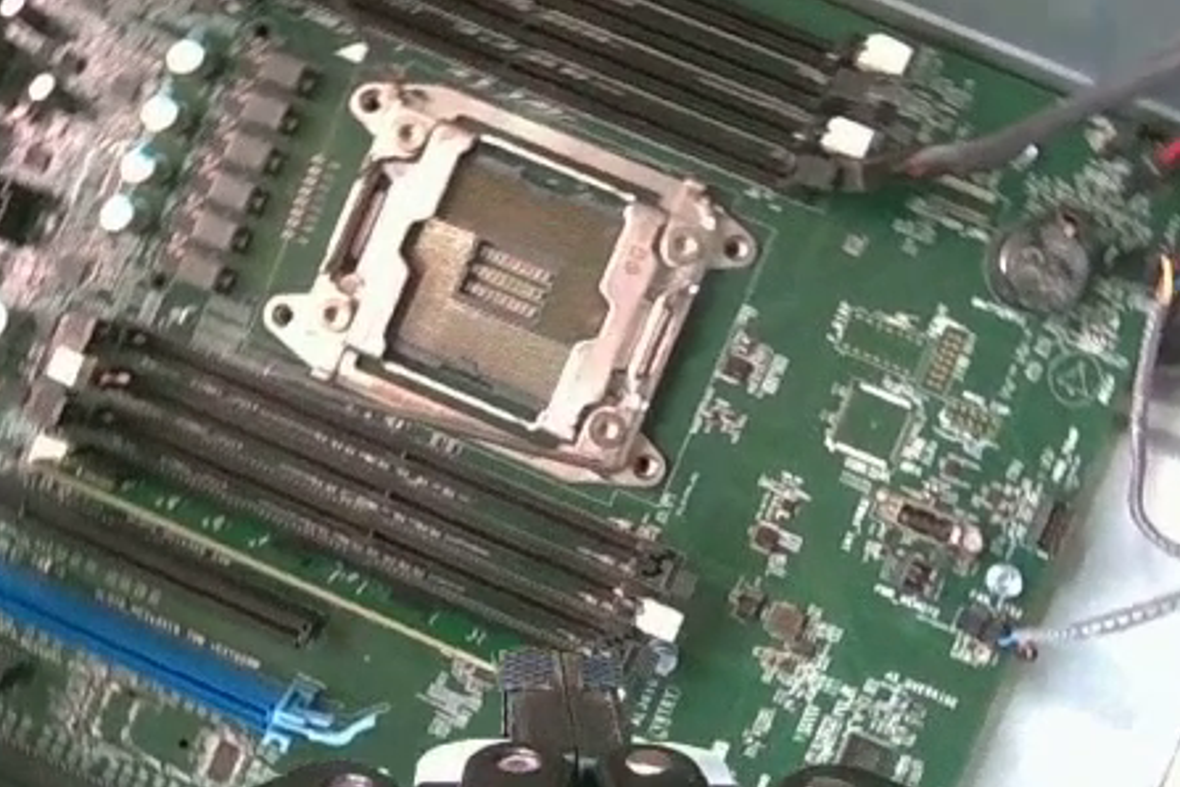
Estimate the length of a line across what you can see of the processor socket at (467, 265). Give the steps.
Actual size ≈ 8.4 cm
Endpoints: (342, 216), (671, 346)
Size in pixels = sqrt((671 - 342)^2 + (346 - 216)^2) = 354 px
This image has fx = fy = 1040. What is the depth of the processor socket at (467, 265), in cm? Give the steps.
Distance = focal length * actual size / size in pixels = 1040 * 8.4 / 354 = 24.7 cm
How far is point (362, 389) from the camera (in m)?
0.253
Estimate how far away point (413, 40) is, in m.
0.253
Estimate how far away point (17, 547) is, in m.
0.259
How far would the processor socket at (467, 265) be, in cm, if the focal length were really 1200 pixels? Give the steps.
Distance = focal length * actual size / size in pixels = 1200 * 8.4 / 354 = 28.5 cm
